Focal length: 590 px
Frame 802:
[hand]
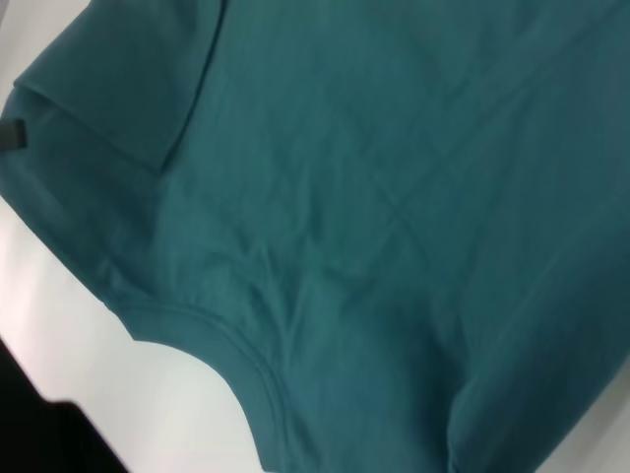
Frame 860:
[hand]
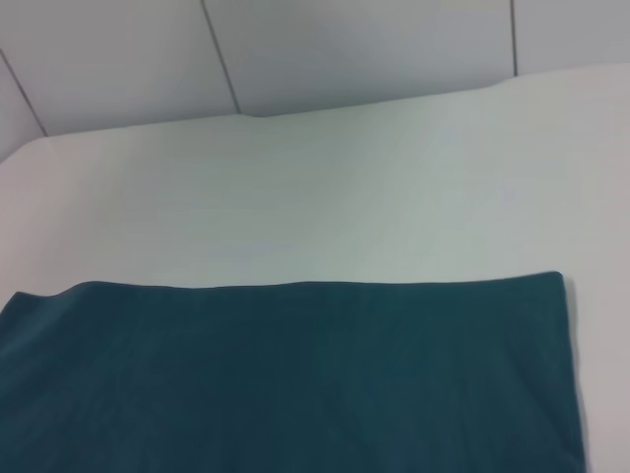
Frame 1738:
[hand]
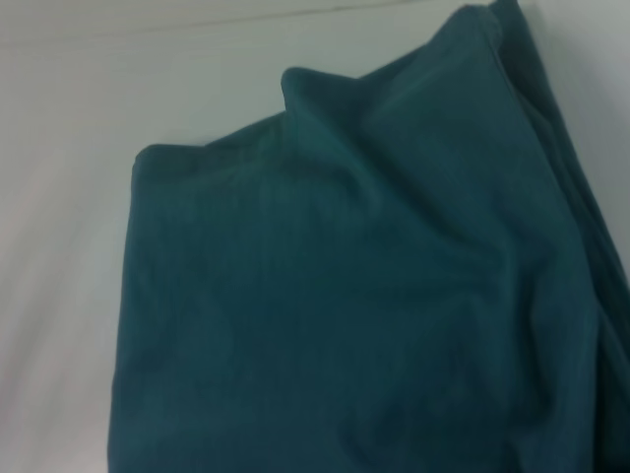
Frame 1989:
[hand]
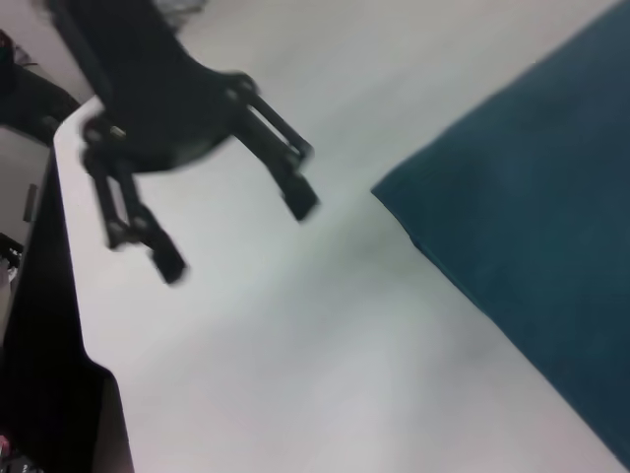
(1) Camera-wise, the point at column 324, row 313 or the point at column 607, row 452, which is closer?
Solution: The point at column 607, row 452, it seems.
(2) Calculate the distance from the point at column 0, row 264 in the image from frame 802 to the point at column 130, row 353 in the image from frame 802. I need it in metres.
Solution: Close to 0.250 meters.
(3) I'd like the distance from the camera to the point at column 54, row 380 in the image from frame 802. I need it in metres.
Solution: Roughly 0.466 meters from the viewpoint.
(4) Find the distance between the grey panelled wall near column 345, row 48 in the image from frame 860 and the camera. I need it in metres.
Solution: The grey panelled wall near column 345, row 48 in the image from frame 860 sits about 0.786 meters away.
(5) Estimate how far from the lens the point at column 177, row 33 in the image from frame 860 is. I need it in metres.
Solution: About 0.836 meters from the camera.
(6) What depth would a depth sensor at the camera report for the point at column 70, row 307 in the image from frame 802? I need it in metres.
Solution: About 0.473 meters from the camera.
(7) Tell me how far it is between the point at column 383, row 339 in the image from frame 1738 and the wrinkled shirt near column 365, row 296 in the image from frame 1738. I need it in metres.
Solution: About 0.025 meters, straight-line.
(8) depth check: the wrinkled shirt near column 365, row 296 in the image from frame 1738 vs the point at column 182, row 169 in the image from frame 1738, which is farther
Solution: Farther: the point at column 182, row 169 in the image from frame 1738
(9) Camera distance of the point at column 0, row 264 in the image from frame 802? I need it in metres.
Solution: Estimated at 0.576 meters.
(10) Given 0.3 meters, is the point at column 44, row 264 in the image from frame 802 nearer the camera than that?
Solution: No
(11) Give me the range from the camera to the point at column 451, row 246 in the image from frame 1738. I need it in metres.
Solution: That's 0.281 meters.
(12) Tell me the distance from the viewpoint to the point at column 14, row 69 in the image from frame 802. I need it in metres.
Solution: Somewhere near 0.654 meters.
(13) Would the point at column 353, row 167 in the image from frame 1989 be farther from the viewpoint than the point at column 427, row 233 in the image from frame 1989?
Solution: Yes
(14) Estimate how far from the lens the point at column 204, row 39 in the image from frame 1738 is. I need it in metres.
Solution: It's roughly 0.447 meters from the lens.
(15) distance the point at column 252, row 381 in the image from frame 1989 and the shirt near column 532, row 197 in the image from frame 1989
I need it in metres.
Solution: Somewhere around 0.200 meters.
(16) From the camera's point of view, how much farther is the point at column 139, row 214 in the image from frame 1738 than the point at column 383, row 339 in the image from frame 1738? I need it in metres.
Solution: My estimate is 0.100 meters.
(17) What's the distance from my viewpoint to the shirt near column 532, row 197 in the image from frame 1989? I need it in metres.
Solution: 0.345 meters, roughly.
